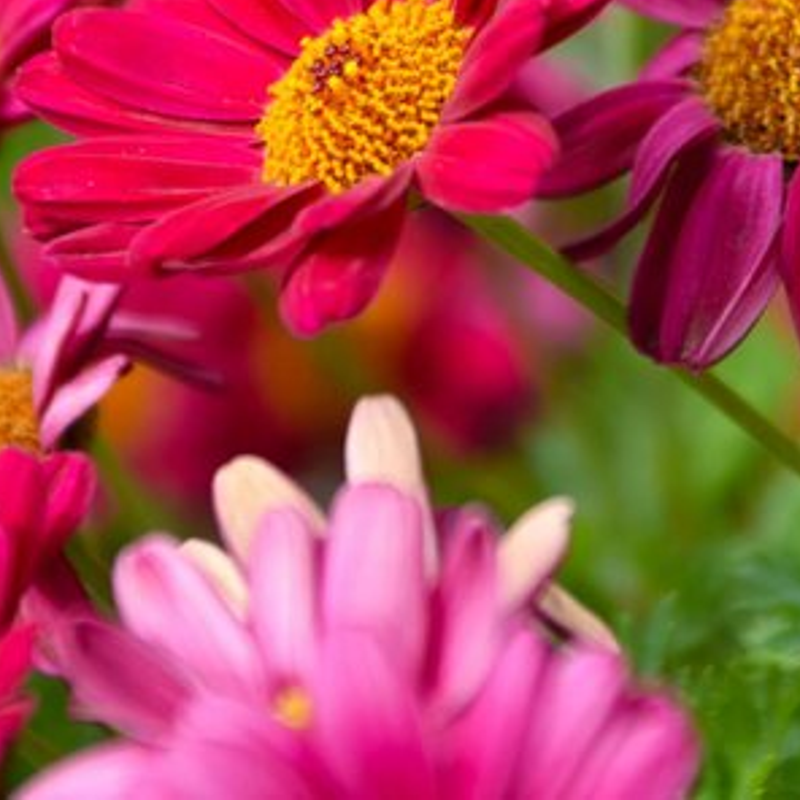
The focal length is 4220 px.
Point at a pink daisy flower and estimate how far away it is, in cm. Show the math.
Location: (358, 652)
Edges: (60, 636), (687, 722)
Size in the image = sqrt((687 - 60)^2 + (722 - 636)^2) = 633 px
Actual size: about 3.6 cm
Distance from the camera = focal length * actual size / size in the image = 4220 * 3.6 / 633 = 24.0 cm
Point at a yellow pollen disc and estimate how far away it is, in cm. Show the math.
Location: (363, 93)
Edges: (266, 179), (452, 14)
Size in the image = sqrt((452 - 266)^2 + (179 - 14)^2) = 249 px
Actual size: about 1.6 cm
Distance from the camera = focal length * actual size / size in the image = 4220 * 1.6 / 249 = 27.1 cm
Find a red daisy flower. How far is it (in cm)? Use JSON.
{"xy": [320, 44], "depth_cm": 27.4}
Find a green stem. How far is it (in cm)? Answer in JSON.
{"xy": [720, 398], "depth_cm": 26.6}
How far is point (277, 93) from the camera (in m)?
0.275
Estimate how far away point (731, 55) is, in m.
0.277
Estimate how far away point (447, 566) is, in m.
0.245
